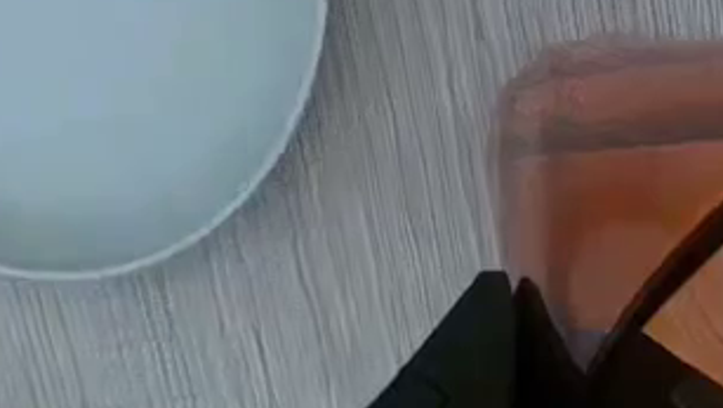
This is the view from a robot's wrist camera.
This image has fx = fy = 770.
The range from the camera to point (x=679, y=152) is 233 millimetres.
The real-world distance between point (x=620, y=170) and point (x=554, y=189) is approximately 22 millimetres.
The scene depth at point (x=554, y=189) is 246 millimetres.
The z-distance from the camera to point (x=620, y=170) is 239 millimetres.
